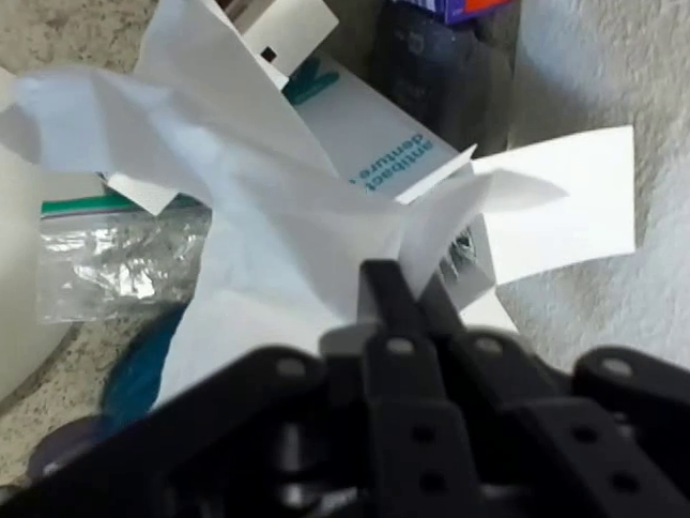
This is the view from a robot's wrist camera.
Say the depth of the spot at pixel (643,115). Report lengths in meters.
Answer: 0.411 meters or so.
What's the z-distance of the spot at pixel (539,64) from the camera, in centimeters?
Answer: Maybe 46.5 centimeters.
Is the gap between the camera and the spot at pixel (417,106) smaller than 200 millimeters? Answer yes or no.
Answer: no
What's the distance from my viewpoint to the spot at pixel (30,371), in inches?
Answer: 21.3 inches, roughly.
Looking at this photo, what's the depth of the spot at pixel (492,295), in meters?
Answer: Close to 0.474 meters.
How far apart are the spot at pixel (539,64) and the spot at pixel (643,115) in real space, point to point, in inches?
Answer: I get 3.0 inches.
